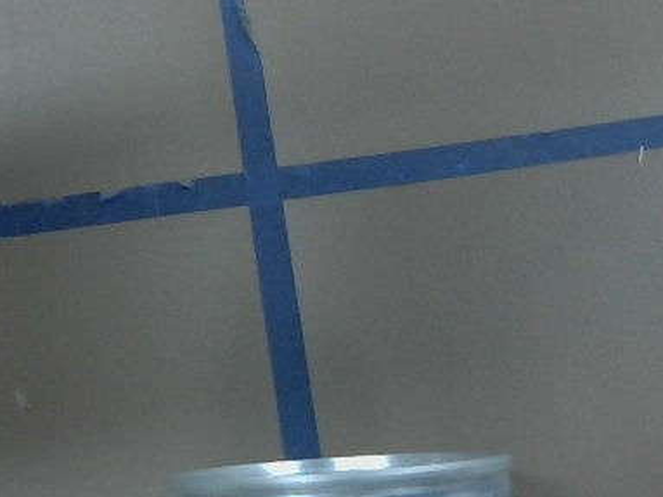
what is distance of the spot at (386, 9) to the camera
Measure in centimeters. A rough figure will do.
25 centimeters.
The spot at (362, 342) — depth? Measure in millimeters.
226 millimeters.
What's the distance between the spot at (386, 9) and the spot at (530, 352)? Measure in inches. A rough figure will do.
4 inches.
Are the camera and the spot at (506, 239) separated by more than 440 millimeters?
No.
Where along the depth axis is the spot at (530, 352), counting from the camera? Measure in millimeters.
228 millimeters.
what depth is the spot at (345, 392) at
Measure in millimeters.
223 millimeters.
